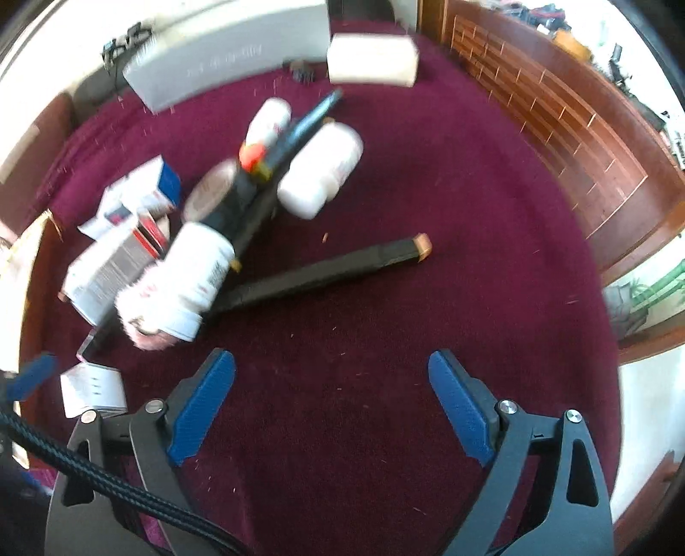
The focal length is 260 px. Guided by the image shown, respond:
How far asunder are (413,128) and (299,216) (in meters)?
0.14

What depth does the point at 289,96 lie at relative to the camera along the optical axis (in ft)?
0.78

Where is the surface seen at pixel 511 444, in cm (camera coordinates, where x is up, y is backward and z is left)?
(-4.4, -5.1, -4.9)

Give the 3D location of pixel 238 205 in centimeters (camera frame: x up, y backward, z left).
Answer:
(4.9, -15.2, 5.9)

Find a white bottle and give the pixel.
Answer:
[188,282]

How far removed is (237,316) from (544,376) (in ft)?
0.68

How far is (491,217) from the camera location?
0.17m

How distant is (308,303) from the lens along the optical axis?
0.512ft

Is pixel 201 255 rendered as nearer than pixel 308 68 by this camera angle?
Yes

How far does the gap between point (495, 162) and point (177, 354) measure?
29.7 centimetres

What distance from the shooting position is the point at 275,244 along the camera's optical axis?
0.562 feet

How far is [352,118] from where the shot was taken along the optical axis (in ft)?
0.70

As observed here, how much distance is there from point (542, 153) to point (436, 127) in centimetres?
13.1

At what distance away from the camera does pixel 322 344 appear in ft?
0.48

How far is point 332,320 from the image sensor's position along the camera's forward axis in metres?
0.15

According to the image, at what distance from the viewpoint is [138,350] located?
15.1 cm

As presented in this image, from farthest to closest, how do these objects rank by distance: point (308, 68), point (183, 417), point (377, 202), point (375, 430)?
point (308, 68) → point (377, 202) → point (375, 430) → point (183, 417)
